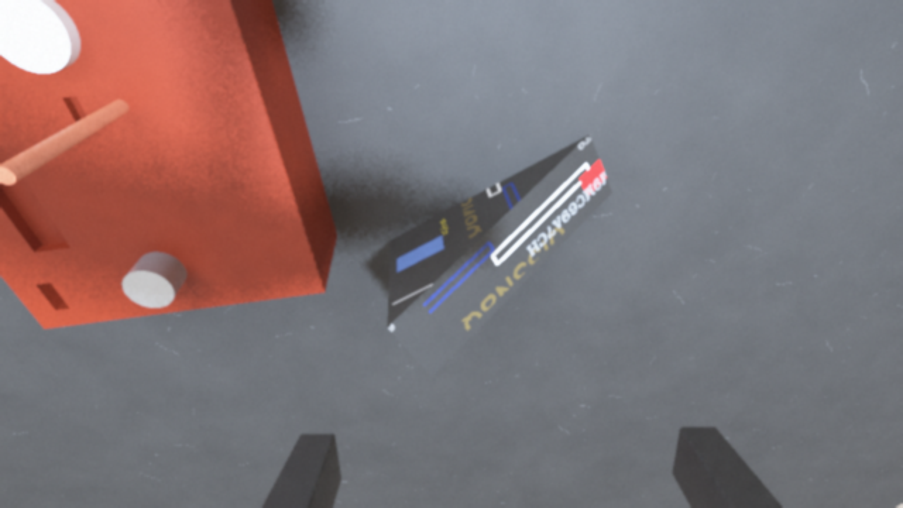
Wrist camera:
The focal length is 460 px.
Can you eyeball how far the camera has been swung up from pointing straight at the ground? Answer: Approx. 35 deg.
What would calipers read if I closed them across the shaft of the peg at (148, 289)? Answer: Approx. 2 cm.
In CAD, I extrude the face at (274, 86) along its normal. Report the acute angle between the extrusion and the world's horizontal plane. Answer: Approx. 0 deg.
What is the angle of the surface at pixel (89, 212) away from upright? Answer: Approx. 90 deg.
